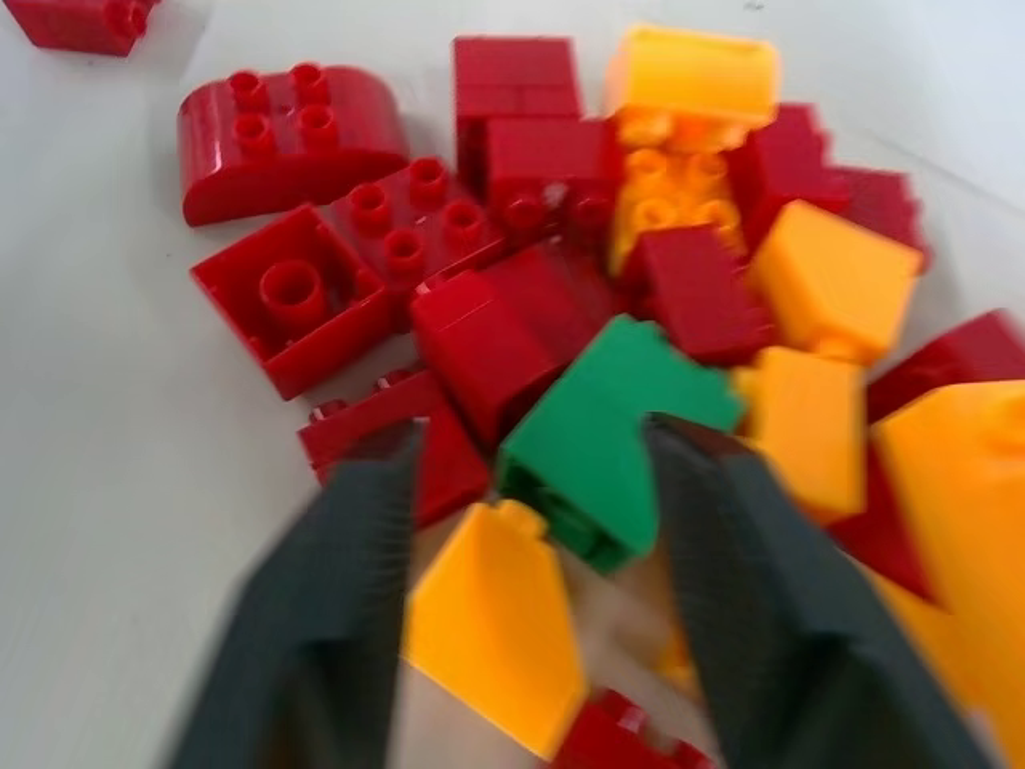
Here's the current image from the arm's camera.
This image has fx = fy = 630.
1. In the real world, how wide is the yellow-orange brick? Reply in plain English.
Approximately 30mm.
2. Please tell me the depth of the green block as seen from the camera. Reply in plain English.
The depth is 117mm.
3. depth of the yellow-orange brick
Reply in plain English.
Approximately 105mm.
